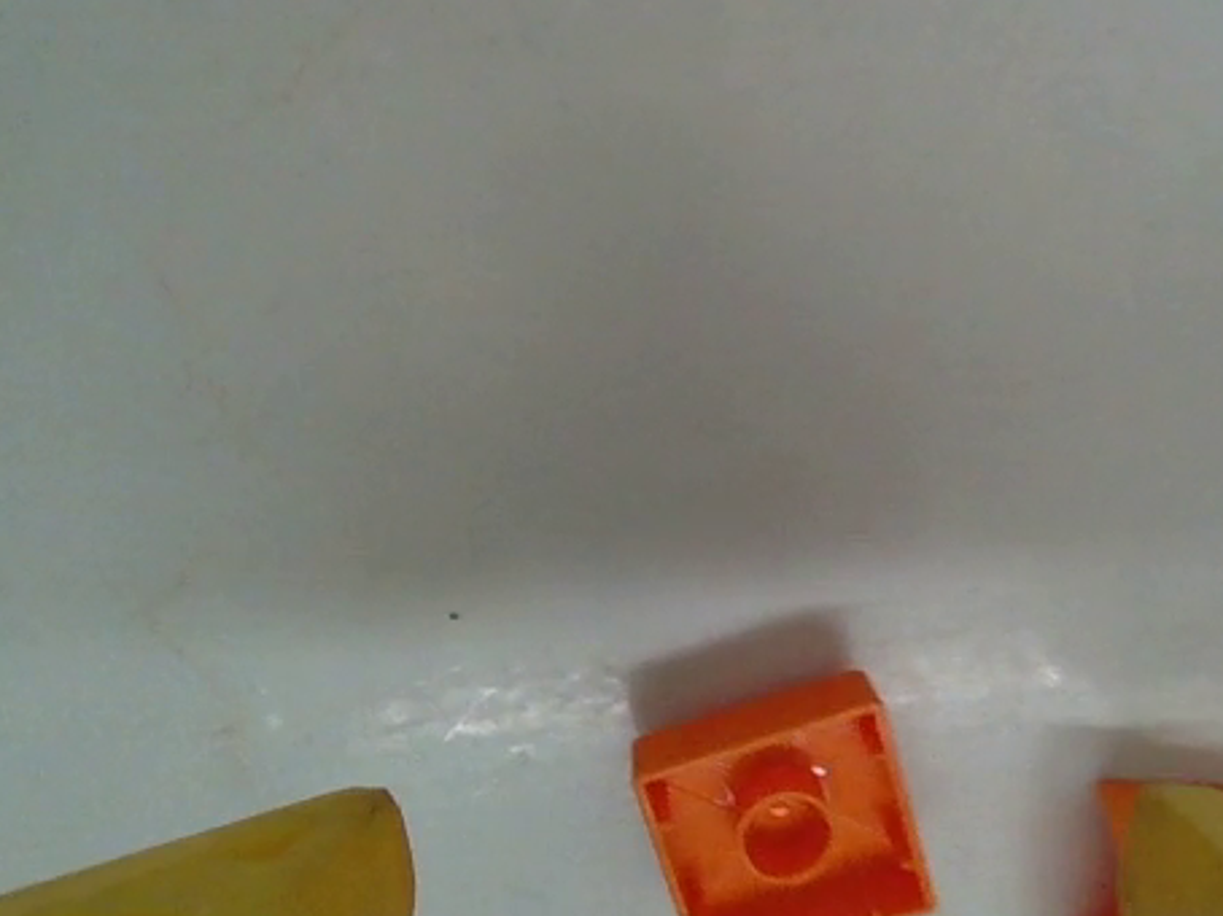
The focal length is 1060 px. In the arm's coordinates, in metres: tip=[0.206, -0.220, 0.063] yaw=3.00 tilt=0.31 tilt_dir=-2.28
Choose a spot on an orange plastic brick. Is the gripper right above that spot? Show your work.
Orange plastic brick: pixel (774, 801)
Where the gripper would land: (703, 651)
Offset right in the picture: about 0.007 m
Offset up in the picture: about -0.015 m
Picture right, in the arm's axes = (cos(yaw), sin(yaw)) = (cos(3.00), sin(3.00)) = (-0.990, 0.141)
Picture up, in the arm's axes = (-sin(yaw), cos(yaw)) = (-0.141, -0.990)
Move = offset right * picture right + offset up * picture up = 0.007 * (-0.990, 0.141) + (-0.015) * (-0.141, -0.990) = (-0.005, 0.016) m
New position = tip + move = (0.206, -0.220) + (-0.005, 0.016) = (0.201, -0.204) m
Distance to move = sqrt((-0.005)^2 + 0.016^2) = 0.017 m
Lined up (within 0.02 m)? 0.017 < 0.02, so yes
